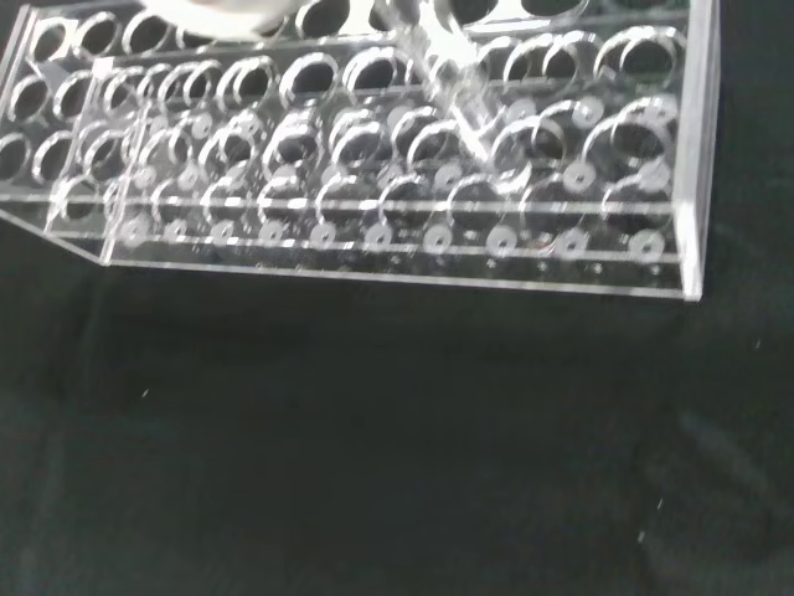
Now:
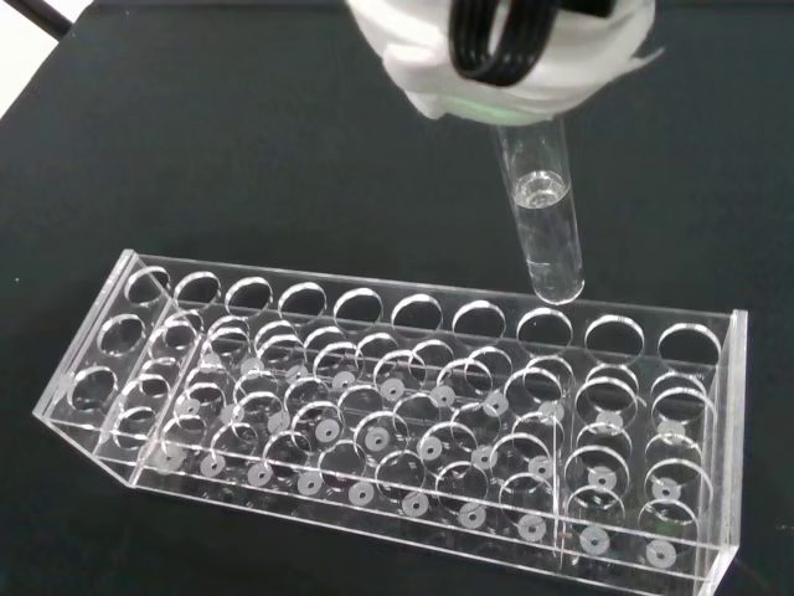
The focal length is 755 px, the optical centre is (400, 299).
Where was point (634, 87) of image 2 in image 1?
out of view
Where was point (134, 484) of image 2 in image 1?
[108, 261]
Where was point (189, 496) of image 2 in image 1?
[162, 264]
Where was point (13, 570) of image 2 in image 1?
[13, 356]
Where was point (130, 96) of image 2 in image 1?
out of view
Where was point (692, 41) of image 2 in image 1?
out of view
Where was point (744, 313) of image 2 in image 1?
out of view
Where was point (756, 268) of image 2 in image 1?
out of view
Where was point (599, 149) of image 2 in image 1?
out of view
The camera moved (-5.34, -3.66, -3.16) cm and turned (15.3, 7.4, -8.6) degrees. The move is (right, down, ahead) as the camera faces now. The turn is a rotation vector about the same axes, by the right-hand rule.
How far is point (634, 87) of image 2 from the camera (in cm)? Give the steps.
In image 1: out of view, so can't triangulate
Estimated depth: about 42.5 cm
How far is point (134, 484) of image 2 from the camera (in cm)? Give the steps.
In image 1: (108, 261)
Lens distortion: small
Without the rotation = (108, 261) rotated by (-15.3, -7.4, 8.6) degrees = (-22, 414)
Parallax in x = -22 - 134 = -156 px
Pixels from centre = -22 - 400 = -422 px
Depth = (focal length * move right - pixels from centre * move ahead) / parallax = (755 * (-5.34) - (-422) * (-3.16)) / (-156) = (-4031.7 - 1333.52) / (-156) = -5365.22 / (-156) = 34.4 cm
